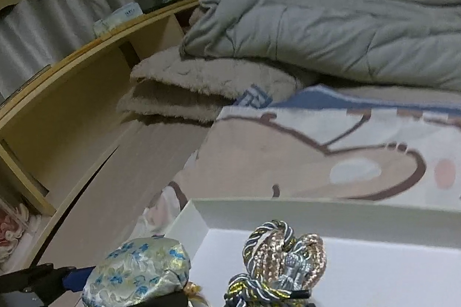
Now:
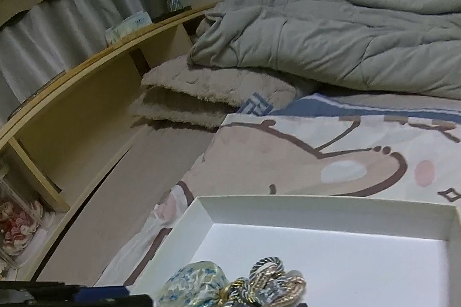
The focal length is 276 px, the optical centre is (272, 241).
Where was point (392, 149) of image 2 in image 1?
[408, 147]
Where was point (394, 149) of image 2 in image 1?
[410, 147]
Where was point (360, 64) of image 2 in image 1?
[366, 54]
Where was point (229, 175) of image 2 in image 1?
[226, 174]
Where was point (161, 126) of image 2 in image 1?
[152, 121]
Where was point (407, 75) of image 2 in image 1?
[416, 67]
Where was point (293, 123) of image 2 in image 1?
[296, 117]
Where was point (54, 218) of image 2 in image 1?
[40, 222]
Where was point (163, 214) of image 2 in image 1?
[153, 219]
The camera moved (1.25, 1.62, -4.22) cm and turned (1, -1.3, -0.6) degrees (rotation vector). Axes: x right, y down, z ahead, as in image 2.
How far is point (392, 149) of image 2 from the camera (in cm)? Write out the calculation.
Match in image 1: (408, 147)
Lens distortion: too large to triangulate
Depth ≈ 35.0 cm
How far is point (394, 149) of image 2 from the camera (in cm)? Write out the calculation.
Match in image 1: (410, 147)
Lens distortion: too large to triangulate
Depth ≈ 34.9 cm
